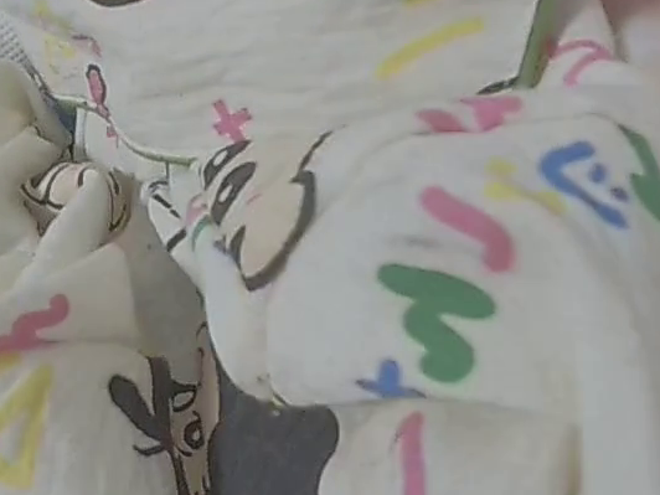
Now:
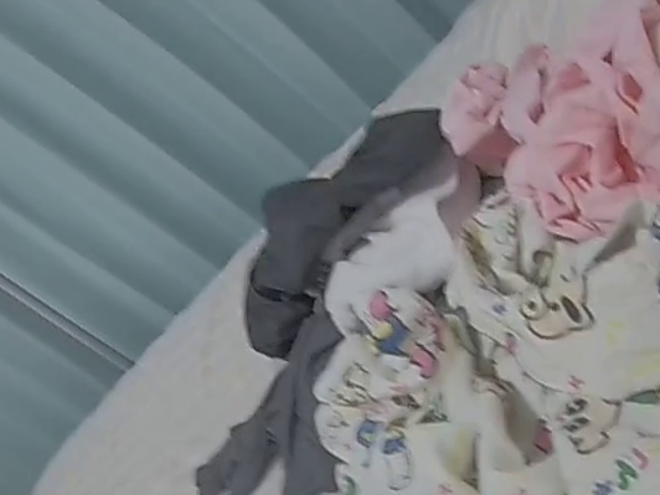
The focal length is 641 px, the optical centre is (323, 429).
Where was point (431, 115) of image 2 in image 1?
out of view
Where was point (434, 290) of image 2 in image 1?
[37, 69]
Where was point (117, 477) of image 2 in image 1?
out of view
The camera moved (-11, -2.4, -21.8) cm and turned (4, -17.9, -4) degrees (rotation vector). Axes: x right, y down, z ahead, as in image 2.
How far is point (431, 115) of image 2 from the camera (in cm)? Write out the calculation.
Same point in image 1: out of view, so can't triangulate
Depth: about 47.2 cm
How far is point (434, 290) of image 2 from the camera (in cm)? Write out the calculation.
Same point in image 1: (37, 69)
Lens distortion: too large to triangulate
Depth: about 46.1 cm
